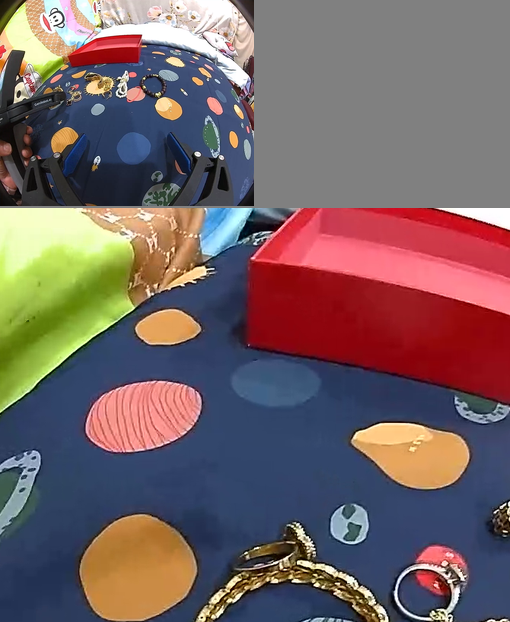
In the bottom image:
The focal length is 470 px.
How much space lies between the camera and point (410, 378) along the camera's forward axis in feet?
0.749

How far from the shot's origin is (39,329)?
22.1 centimetres

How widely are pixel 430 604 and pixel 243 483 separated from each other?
7.5 cm

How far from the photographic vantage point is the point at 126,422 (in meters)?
0.190

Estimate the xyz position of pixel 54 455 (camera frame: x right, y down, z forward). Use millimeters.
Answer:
(-79, 13, 173)

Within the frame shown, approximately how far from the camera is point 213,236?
39.4 cm

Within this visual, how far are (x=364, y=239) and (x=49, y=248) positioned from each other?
289 mm

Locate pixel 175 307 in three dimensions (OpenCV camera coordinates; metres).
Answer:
(-0.048, -0.067, 0.279)

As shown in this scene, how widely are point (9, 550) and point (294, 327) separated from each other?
6.31 inches

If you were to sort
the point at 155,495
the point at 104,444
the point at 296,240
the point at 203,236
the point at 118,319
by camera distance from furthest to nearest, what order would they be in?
the point at 203,236, the point at 296,240, the point at 118,319, the point at 104,444, the point at 155,495

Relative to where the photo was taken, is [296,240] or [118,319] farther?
[296,240]

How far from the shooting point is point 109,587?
126mm

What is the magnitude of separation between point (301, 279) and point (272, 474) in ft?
0.317

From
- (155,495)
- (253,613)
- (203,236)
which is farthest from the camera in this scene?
(203,236)

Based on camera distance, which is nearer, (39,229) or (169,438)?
(169,438)

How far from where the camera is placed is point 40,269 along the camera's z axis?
0.211 metres

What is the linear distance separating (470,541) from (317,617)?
6.4 cm

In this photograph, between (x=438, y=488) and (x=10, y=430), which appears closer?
(x=438, y=488)

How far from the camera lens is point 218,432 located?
0.608 ft

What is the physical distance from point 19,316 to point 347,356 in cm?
16.0

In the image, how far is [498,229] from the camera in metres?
0.365

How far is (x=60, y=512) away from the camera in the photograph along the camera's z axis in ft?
0.488

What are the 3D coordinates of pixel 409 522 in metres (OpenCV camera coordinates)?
(0.053, 0.036, 0.153)
